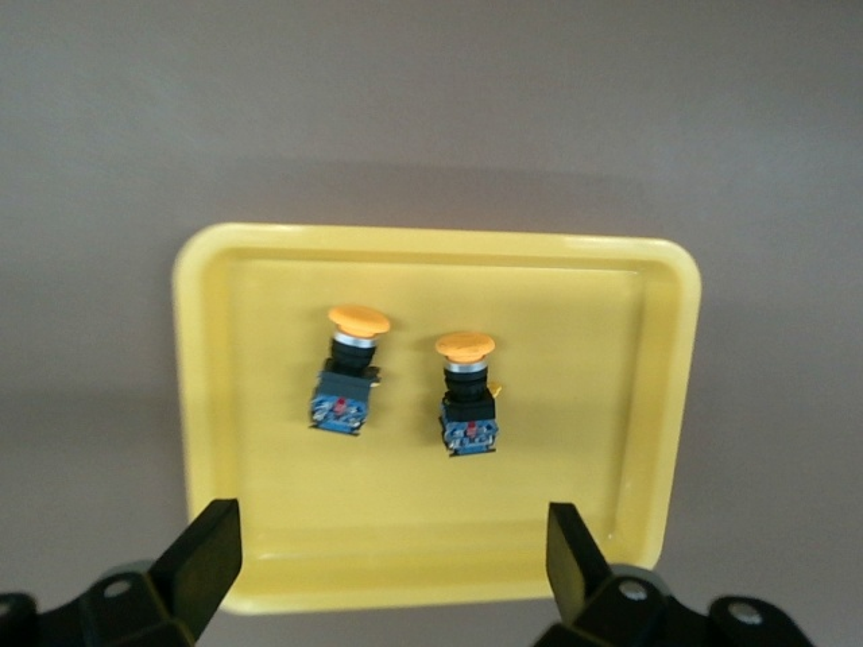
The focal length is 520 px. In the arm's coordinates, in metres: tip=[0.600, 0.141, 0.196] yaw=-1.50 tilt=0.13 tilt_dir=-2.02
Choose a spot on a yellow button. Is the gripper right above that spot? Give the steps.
Yellow button: pixel (360, 322)
Going straight down, the gripper lands at: (383, 360)
Gap right in the image: about -0.014 m
Gap up in the image: about 0.032 m
Image right, in the arm's axes = (cos(yaw), sin(yaw)) = (cos(-1.50), sin(-1.50)) = (0.071, -0.997)
Image up, in the arm's axes = (-sin(yaw), cos(yaw)) = (0.997, 0.071)
Move = gap right * image right + gap up * image up = -0.014 * (0.071, -0.997) + 0.032 * (0.997, 0.071) = (0.031, 0.016) m
New position = tip + move = (0.600, 0.141) + (0.031, 0.016) = (0.631, 0.157) m
Distance to move = sqrt(0.031^2 + 0.016^2) = 0.035 m
Lined up (within 0.02 m)? 0.035 >= 0.02, so no
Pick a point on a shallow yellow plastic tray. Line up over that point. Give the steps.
Shallow yellow plastic tray: pixel (372, 519)
Going straight down, the gripper lands at: (383, 360)
Gap right in the image: about -0.012 m
Gap up in the image: about -0.121 m
Image right, in the arm's axes = (cos(yaw), sin(yaw)) = (cos(-1.50), sin(-1.50)) = (0.071, -0.997)
Image up, in the arm's axes = (-sin(yaw), cos(yaw)) = (0.997, 0.071)
Move = gap right * image right + gap up * image up = -0.012 * (0.071, -0.997) + (-0.121) * (0.997, 0.071) = (-0.121, 0.003) m
New position = tip + move = (0.600, 0.141) + (-0.121, 0.003) = (0.479, 0.144) m
Distance to move = sqrt((-0.121)^2 + 0.003^2) = 0.121 m
Already lined up (within 0.02 m)? 0.121 >= 0.02, so no
